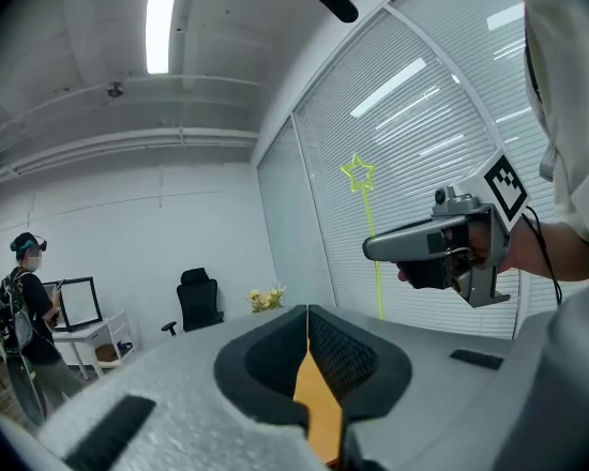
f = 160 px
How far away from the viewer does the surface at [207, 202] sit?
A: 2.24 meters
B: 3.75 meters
A
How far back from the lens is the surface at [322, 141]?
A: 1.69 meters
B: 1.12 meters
B
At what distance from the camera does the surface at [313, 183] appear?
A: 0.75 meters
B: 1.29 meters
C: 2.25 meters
B
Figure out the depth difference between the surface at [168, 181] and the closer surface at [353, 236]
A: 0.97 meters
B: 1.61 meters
A
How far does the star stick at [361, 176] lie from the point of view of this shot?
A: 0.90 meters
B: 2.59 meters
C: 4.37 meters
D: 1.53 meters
A
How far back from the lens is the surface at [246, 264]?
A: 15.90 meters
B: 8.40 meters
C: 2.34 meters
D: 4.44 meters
C
